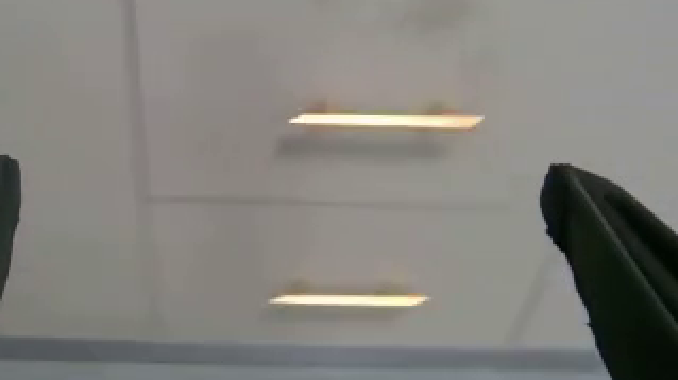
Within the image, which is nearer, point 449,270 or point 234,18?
point 234,18

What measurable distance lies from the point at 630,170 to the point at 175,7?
0.429 metres

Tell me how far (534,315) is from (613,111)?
0.272m

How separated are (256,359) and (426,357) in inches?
8.20

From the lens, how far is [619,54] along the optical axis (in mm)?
579

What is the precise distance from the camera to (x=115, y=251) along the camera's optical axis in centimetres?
64.7

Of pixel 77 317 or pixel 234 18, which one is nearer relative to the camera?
pixel 234 18

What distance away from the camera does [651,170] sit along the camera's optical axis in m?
0.669

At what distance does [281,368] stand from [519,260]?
305 millimetres

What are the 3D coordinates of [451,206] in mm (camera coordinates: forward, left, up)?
(667, -101, -16)

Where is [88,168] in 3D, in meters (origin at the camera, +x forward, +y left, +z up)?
(0.580, 0.218, 0.019)

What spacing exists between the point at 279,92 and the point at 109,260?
0.817 feet

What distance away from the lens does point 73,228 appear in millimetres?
622

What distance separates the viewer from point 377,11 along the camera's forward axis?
0.522m

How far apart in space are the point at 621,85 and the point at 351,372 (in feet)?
1.455

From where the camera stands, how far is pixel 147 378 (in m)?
0.794

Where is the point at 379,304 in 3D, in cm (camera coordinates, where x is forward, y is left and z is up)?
(72.6, -3.9, -11.8)

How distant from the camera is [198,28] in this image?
509 millimetres

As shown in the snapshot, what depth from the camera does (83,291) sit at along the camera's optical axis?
0.679 meters

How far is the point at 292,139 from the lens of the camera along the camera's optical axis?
58.8cm
